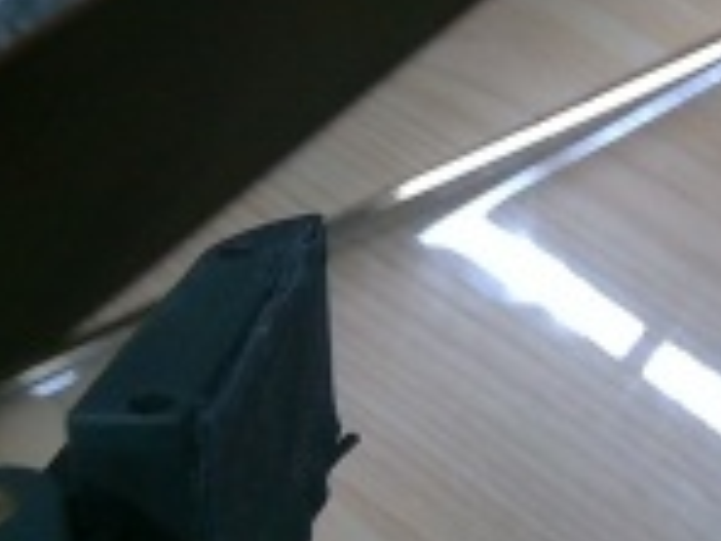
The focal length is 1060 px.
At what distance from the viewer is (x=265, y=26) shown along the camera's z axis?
193 millimetres

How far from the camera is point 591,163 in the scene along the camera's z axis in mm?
213

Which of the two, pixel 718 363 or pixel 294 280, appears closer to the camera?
pixel 294 280

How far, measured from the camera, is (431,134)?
22.2cm

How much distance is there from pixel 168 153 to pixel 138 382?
0.125 meters

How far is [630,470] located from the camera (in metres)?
0.178

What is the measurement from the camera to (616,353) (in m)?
0.190

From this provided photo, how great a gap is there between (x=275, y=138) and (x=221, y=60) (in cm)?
2.8

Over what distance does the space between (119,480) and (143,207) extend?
132 mm

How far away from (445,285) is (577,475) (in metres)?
0.044

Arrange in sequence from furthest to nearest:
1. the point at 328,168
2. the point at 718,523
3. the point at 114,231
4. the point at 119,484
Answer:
the point at 328,168 > the point at 114,231 > the point at 718,523 > the point at 119,484

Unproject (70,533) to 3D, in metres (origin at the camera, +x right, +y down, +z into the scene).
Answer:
(-0.017, 0.016, 0.070)

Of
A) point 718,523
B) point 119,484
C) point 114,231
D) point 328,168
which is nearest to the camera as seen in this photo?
point 119,484

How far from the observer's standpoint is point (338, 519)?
0.595 feet

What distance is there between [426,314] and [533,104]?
5.5 centimetres

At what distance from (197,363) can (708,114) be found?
0.167m

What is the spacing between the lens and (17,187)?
0.176 meters

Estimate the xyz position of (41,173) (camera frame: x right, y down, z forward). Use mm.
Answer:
(-49, -16, 177)

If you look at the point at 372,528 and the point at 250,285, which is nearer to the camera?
the point at 250,285

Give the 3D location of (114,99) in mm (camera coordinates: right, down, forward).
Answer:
(-39, -28, 178)

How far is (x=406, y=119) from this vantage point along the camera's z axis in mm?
224

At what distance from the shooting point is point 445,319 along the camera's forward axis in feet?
0.650

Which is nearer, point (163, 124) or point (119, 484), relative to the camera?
point (119, 484)
